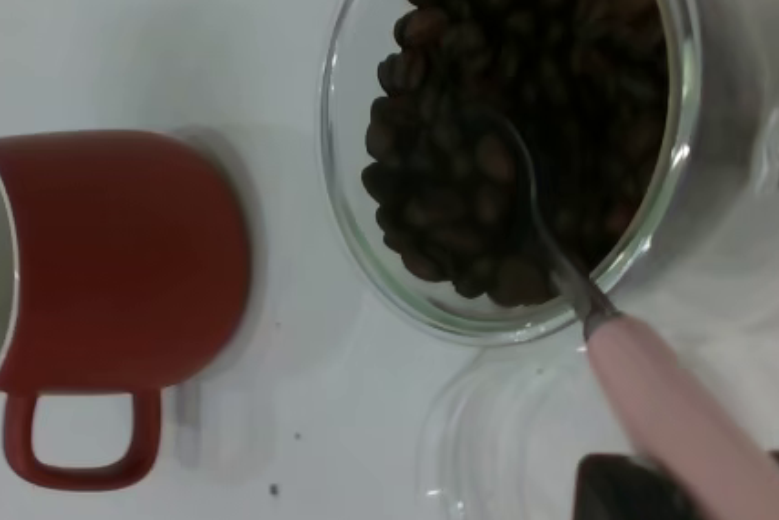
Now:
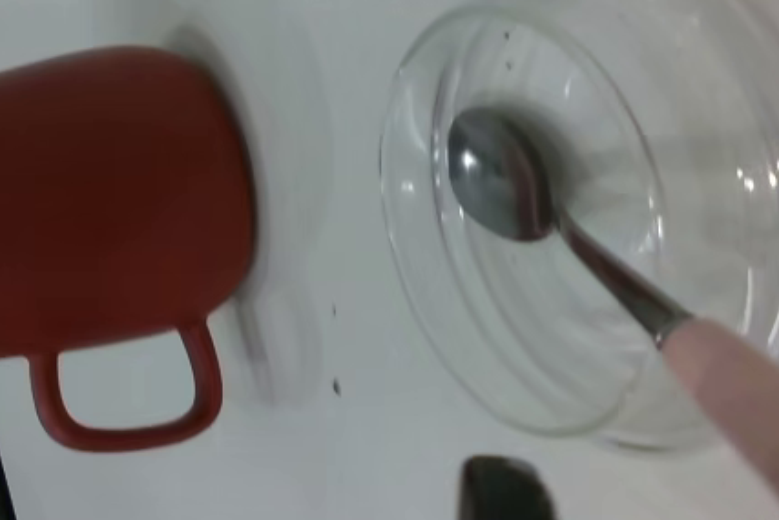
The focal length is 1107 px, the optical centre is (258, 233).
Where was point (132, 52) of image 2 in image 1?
[178, 148]
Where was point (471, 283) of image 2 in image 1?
[457, 486]
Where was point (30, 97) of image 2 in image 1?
[99, 181]
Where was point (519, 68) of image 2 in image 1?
[572, 372]
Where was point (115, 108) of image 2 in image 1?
[167, 210]
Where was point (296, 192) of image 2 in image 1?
[296, 326]
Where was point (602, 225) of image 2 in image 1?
hidden
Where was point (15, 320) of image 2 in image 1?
[33, 374]
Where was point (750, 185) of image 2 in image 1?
out of view
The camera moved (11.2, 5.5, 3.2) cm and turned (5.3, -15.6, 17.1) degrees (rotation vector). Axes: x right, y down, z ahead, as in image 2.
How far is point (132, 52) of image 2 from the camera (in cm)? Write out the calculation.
Same point in image 1: (178, 148)
Lens distortion: small
Without the rotation = (178, 148) rotated by (-5.3, 15.6, -17.1) degrees = (471, 231)
Disparity in x = 471 - 132 = 339 px
Pixels from centre = 471 - 258 = 213 px
Depth = (focal length * move right - pixels from centre * move ahead) / disparity = (1107 * 11.2 - 213 * 3.2) / 339 = (12398.4 - 681.6) / 339 = 11716.8 / 339 = 34.6 cm
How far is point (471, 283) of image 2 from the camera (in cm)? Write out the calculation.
Same point in image 1: (457, 486)
Lens distortion: small
Without the rotation = (457, 486) rotated by (-5.3, 15.6, -17.1) degrees = (892, 500)
Disparity in x = 892 - 471 = 421 px
Pixels from centre = 892 - 258 = 634 px
Depth = (focal length * move right - pixels from centre * move ahead) / disparity = (1107 * 11.2 - 634 * 3.2) / 421 = (12398.4 - 2028.8) / 421 = 10369.6 / 421 = 24.6 cm
